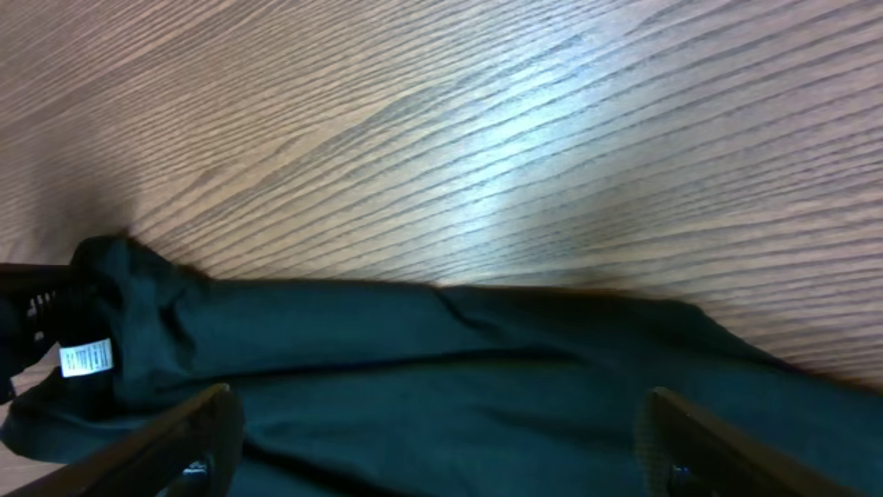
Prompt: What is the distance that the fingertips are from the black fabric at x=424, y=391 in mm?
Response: 228 millimeters

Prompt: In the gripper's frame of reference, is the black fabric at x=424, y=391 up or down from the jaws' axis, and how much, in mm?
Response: 151 millimeters down

